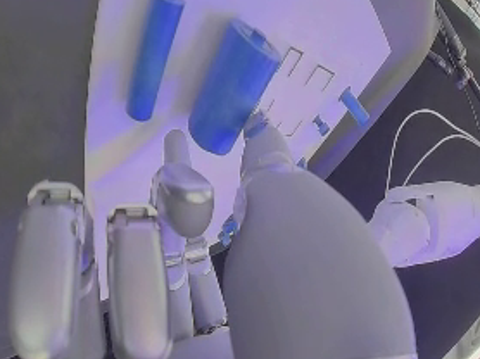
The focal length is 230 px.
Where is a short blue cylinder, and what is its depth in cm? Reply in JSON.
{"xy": [244, 64], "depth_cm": 10.8}
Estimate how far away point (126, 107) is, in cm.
10.5
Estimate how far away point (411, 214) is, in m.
0.310
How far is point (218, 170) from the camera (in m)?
0.231
